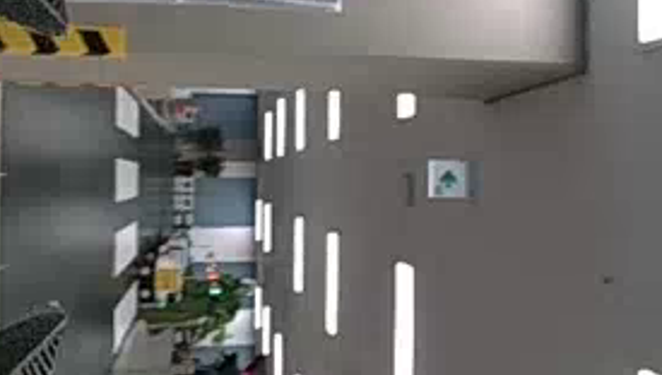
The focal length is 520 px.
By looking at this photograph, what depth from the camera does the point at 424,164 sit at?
154.54 inches

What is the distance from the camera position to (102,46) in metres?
1.87

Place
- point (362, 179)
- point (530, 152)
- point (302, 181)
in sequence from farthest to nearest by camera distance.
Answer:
point (302, 181), point (362, 179), point (530, 152)

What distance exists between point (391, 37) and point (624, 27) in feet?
2.90

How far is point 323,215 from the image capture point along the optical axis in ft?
23.40

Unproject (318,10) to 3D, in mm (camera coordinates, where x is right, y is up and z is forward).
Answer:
(-51, 695, 2032)

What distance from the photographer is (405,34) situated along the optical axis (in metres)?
2.11

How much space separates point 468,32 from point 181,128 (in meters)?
11.33

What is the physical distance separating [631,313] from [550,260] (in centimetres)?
49.8

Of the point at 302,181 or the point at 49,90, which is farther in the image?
the point at 302,181

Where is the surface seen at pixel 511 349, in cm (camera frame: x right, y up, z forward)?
(93.3, -84.9, 285.3)

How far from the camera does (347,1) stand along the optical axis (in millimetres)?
2058

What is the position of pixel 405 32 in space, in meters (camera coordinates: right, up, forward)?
(0.293, 0.623, 2.110)

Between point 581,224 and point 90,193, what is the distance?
423.9cm

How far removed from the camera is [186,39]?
1.93m

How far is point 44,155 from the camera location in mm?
3449

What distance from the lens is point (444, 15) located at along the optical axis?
214.7 centimetres

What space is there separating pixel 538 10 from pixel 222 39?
1.31 m

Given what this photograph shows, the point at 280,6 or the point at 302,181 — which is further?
the point at 302,181

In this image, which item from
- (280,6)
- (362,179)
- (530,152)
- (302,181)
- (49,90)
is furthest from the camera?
(302,181)

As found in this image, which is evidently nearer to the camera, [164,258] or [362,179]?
[362,179]

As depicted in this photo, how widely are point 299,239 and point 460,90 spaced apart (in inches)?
243.50

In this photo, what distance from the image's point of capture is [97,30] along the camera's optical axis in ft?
6.05
